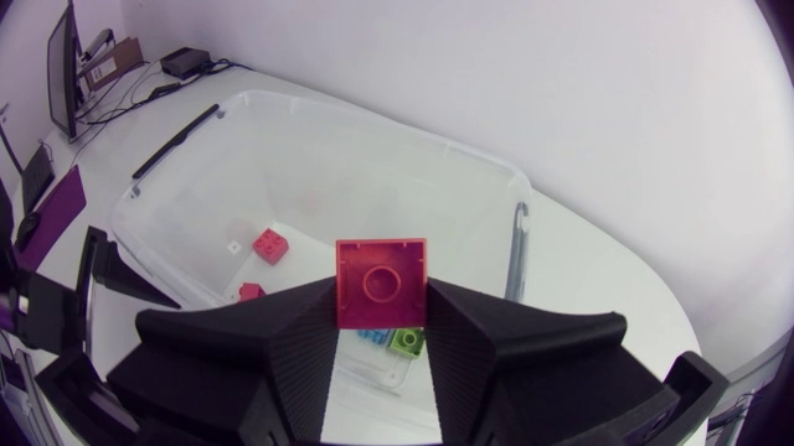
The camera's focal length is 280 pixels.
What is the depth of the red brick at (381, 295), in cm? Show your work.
Physical size ≈ 3.3 cm
Opposite edges: (380, 239), (382, 328)
Size in pixels = √((382 - 380)² + (328 - 239)²) = 89 px
Distance = focal length · physical size / size in pixels = 280 · 3.3 / 89 = 10.4 cm
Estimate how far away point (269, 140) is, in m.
0.271
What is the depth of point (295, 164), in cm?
28.1
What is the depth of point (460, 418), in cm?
5.4
